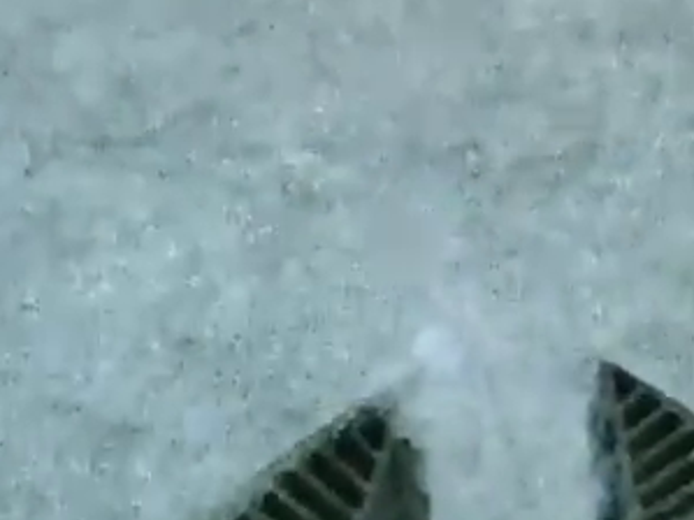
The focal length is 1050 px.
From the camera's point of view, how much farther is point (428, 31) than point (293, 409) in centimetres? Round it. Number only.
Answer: 4
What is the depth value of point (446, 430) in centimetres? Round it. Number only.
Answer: 18
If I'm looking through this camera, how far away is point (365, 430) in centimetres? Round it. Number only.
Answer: 12
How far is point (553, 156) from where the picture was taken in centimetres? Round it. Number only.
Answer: 21
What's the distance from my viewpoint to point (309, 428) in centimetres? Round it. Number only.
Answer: 19
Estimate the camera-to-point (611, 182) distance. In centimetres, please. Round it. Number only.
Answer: 20
